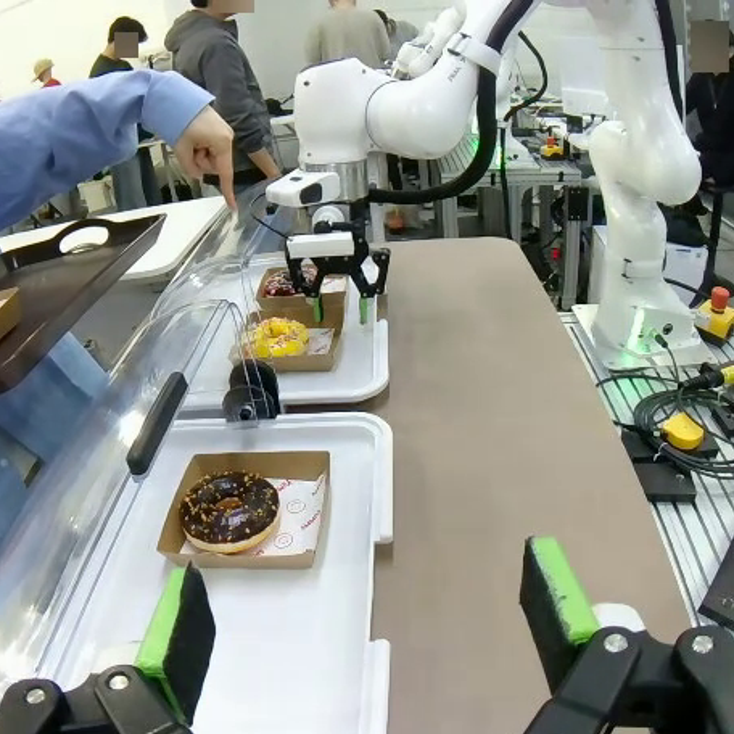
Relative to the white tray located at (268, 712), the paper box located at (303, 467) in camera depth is farther.
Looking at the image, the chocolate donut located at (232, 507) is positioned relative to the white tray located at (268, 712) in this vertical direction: up.
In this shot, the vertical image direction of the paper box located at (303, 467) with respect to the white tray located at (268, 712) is up.
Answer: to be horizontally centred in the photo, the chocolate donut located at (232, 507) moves right.
